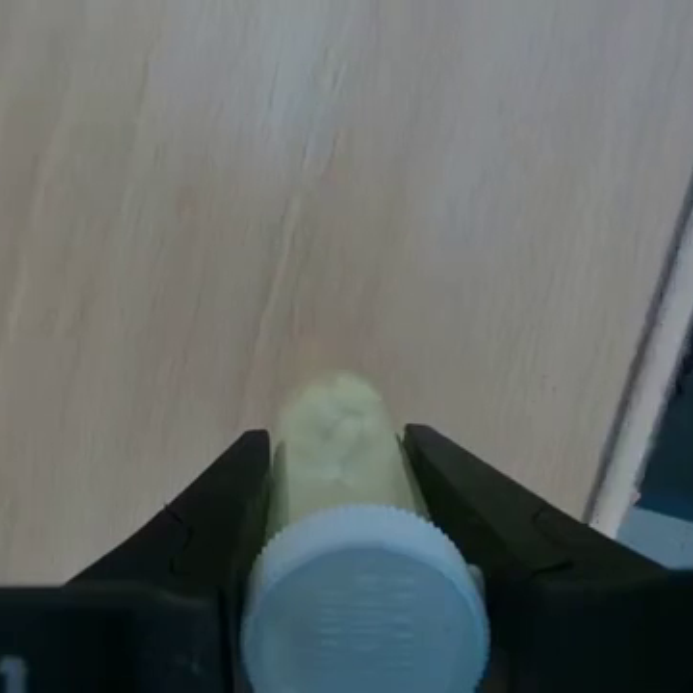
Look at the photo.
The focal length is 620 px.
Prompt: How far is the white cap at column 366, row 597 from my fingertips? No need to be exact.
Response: 0.05m

